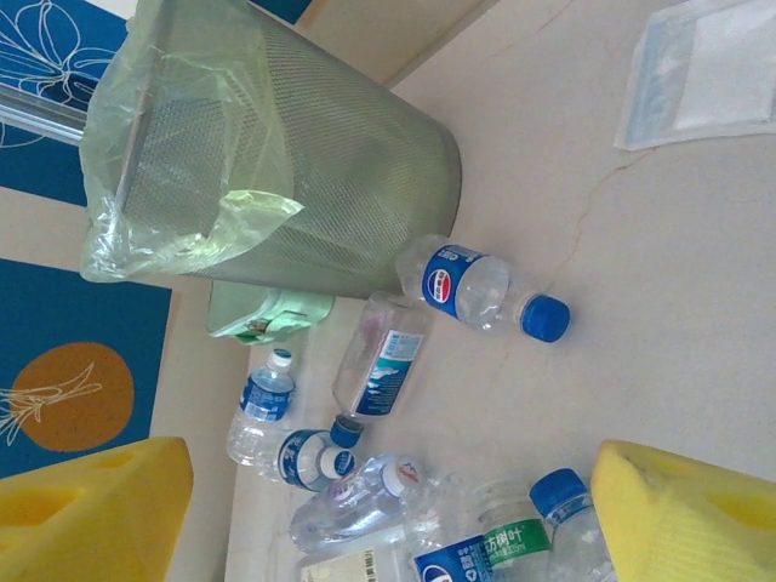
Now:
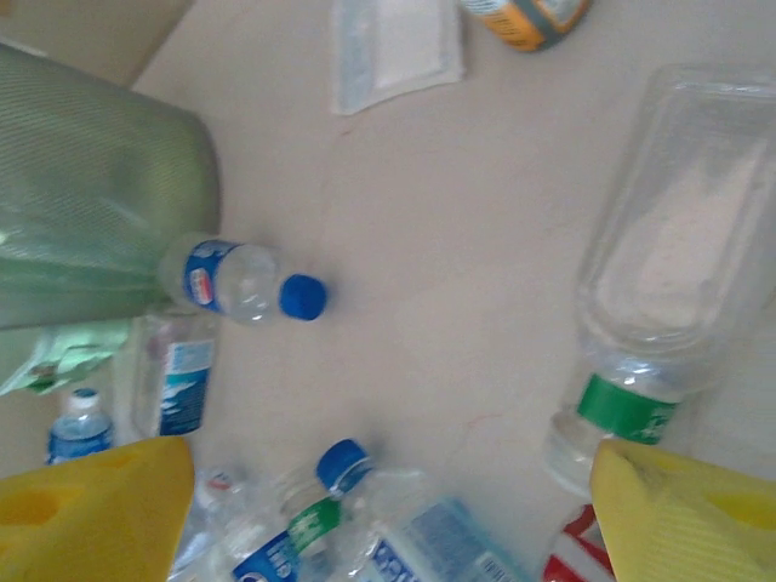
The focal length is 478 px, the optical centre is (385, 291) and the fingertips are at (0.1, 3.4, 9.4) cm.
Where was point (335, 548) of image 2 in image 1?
[535, 572]
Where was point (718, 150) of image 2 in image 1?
out of view
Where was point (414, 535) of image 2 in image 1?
out of view
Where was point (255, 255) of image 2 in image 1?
[499, 268]
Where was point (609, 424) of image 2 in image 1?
out of view
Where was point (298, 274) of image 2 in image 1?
[545, 296]
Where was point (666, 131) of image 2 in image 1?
out of view
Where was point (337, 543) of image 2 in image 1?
[541, 568]
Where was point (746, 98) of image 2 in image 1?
out of view
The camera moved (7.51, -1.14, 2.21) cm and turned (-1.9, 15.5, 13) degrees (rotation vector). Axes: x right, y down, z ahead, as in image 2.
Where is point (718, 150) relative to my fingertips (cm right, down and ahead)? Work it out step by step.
Same point in image 1: out of view, so can't triangulate
Depth ≈ 15.3 cm
Right of the camera ≈ 10.8 cm
Down from the camera ≈ -4.6 cm
Offset = (right, down, depth) - fingertips = (10.8, -4.6, 15.3) - (0.1, 3.4, 9.4) = (10.7, -8.0, 5.9) cm
If I closed now, would that point be between the fingertips? no
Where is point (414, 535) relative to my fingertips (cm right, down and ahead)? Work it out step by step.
Same point in image 1: out of view, so can't triangulate
Depth ≈ 23.5 cm
Right of the camera = (x - centre x) * depth / focal length = (414 - 385) * 23.5 / 478 = 1.4 cm
Down from the camera = (y - centre y) * depth / focal length = (535 - 291) * 23.5 / 478 = 12.0 cm
Offset = (right, down, depth) - fingertips = (1.4, 12.0, 23.5) - (0.1, 3.4, 9.4) = (1.3, 8.6, 14.1) cm
If I closed now, would that point be between the fingertips? no
